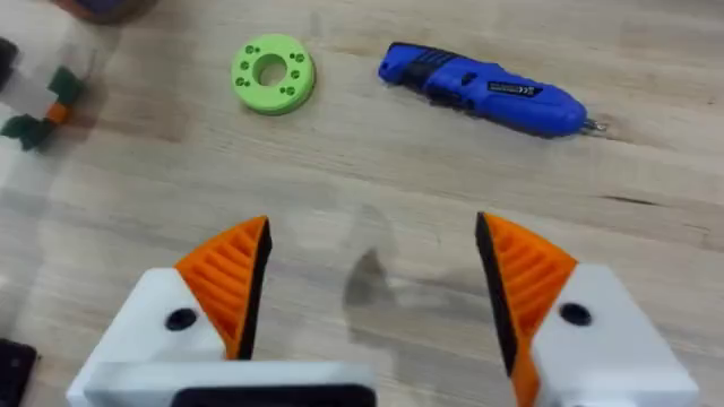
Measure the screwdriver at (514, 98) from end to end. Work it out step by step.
Physical size ≈ 23.5 cm
Opposite edges: (384, 57), (605, 128)
Apparent size = sqrt((605 - 384)^2 + (128 - 57)^2) = 232 px
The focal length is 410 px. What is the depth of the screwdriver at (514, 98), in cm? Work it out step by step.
Depth = focal length * physical size / apparent size = 410 * 23.5 / 232 = 41.5 cm
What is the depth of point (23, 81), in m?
0.403
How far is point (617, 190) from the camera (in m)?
0.406
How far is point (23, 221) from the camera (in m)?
0.462
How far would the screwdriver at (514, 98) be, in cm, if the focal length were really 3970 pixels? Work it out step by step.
Depth = focal length * physical size / apparent size = 3970 * 23.5 / 232 = 402.1 cm
